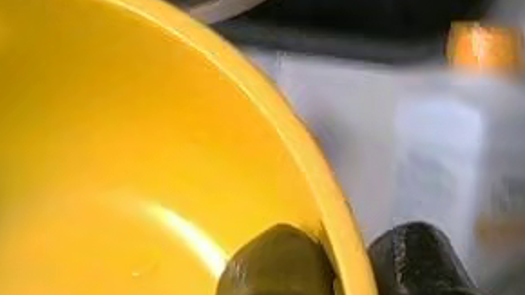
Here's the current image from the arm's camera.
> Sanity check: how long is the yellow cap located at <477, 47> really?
I'd say 4 cm.
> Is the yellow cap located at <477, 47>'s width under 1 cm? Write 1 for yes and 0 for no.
0
